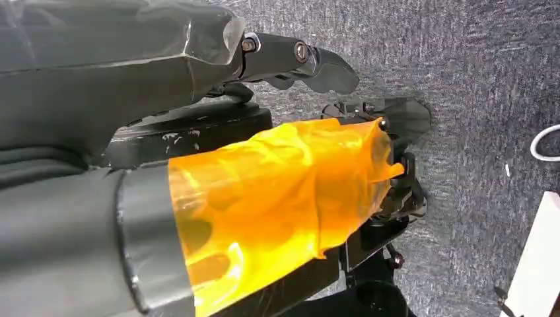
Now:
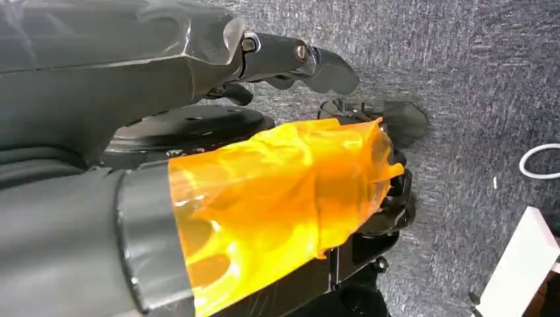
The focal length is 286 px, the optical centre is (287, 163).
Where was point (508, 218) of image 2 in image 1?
[527, 206]
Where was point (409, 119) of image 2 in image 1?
[412, 115]
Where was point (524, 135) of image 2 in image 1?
[531, 118]
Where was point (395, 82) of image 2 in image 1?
[394, 79]
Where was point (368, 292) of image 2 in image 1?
[386, 287]
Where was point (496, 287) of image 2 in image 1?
[522, 280]
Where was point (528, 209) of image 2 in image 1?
[546, 194]
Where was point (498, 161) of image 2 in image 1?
[507, 147]
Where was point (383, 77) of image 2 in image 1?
[381, 75]
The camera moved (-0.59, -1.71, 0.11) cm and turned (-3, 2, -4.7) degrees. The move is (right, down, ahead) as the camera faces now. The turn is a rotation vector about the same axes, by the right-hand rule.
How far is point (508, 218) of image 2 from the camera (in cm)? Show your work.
Same point in image 1: (527, 206)
Lens distortion: small
With the camera's turn undone = (527, 206) rotated by (3, -2, 4.7) degrees = (505, 208)
Parallax in y = 208 - 218 = -10 px
Pixels from centre = 208 - 163 = 45 px
Depth = (focal length × move down - pixels from centre × move ahead) / parallax = (286 × (-1.71) - 45 × 0.11) / (-10) = (-489.06 - 4.95) / (-10) = -494.01 / (-10) = 49.4 cm
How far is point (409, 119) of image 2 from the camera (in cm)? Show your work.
Same point in image 1: (412, 115)
Lens distortion: small
With the camera's turn undone = (412, 115) rotated by (3, -2, 4.7) degrees = (405, 110)
Parallax in y = 110 - 119 = -9 px, too small to triangulate
Depth by eye ≈ 50.7 cm
